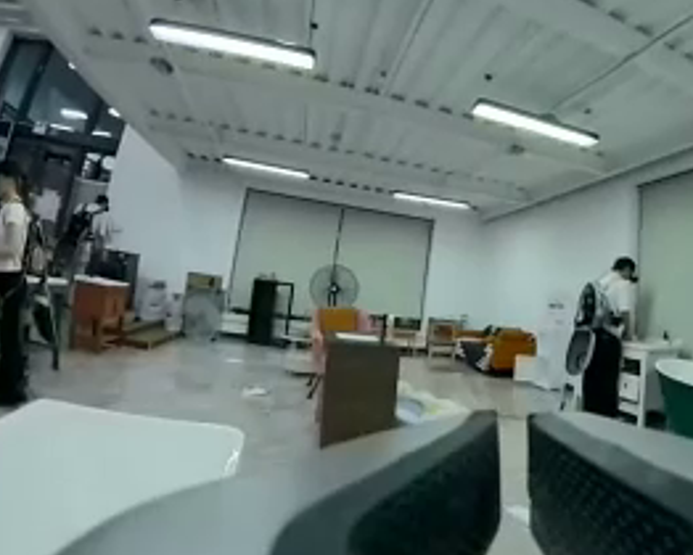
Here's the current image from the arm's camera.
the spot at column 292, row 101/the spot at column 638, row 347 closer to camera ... The spot at column 638, row 347.
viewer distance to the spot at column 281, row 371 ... 5.52 metres.
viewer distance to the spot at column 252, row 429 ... 3.26 metres.
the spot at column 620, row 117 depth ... 3.06 metres.
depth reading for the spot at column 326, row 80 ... 3.71 metres.
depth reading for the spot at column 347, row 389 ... 2.77 metres.
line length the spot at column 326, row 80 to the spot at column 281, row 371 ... 3.60 metres.
